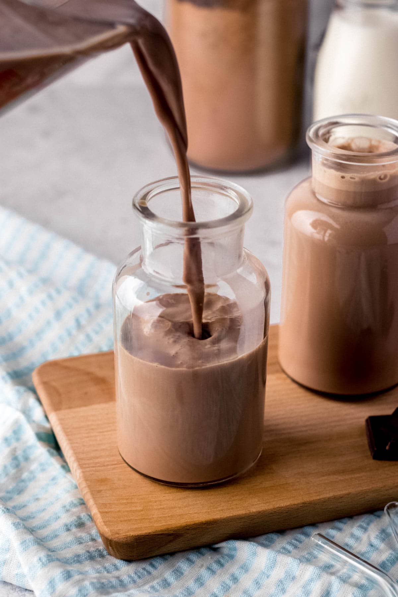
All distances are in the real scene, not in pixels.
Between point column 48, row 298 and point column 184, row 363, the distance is 22.0 cm.
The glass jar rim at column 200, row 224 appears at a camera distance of 54.1 cm.
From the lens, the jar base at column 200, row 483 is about 59.5 cm away.
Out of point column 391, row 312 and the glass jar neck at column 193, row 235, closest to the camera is the glass jar neck at column 193, row 235.
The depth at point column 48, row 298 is 75.8 cm.
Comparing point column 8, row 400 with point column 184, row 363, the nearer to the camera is point column 184, row 363.
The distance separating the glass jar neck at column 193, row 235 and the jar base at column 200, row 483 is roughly 13.0 cm.
